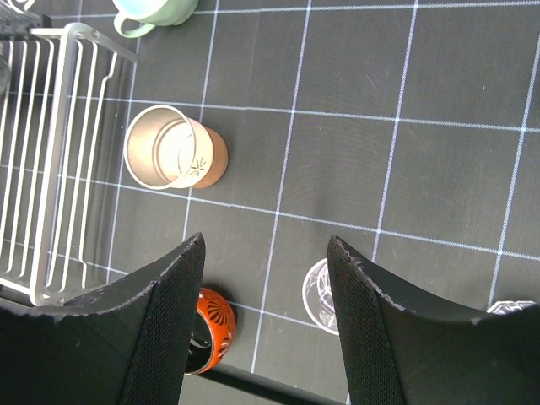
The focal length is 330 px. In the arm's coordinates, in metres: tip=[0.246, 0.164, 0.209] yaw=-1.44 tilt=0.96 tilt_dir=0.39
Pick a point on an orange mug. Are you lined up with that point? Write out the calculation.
Orange mug: at (214, 328)
Where the gripper would land if lowered straight down: (333, 227)
Offset right in the image ≈ -0.106 m
Offset up in the image ≈ -0.097 m
Image right, in the arm's axes = (cos(yaw), sin(yaw)) = (cos(-1.44), sin(-1.44)) = (0.130, -0.991)
Image up, in the arm's axes = (-sin(yaw), cos(yaw)) = (0.991, 0.130)
Move = offset right × image right + offset up × image up = -0.106 × (0.130, -0.991) + (-0.097) × (0.991, 0.130) = (-0.110, 0.092) m
Goal = tip + move = (0.246, 0.164) + (-0.110, 0.092) = (0.136, 0.256) m
Distance to move = √((-0.110)² + 0.092²) = 0.143 m
Lined up (within 0.02 m)? 0.143 ≥ 0.02, so no
